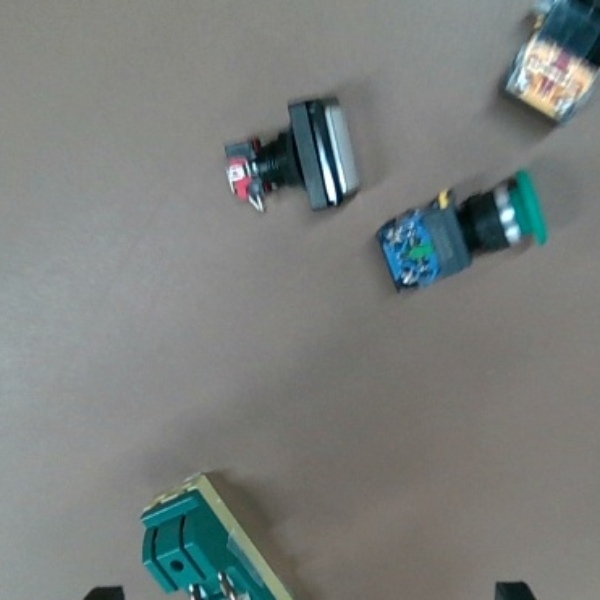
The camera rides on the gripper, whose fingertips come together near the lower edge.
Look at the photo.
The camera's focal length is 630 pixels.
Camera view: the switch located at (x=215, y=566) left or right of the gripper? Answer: Left.
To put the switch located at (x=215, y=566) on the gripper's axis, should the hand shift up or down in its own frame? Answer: Down.
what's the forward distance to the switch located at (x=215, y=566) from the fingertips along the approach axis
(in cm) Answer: Roughly 20.6cm.
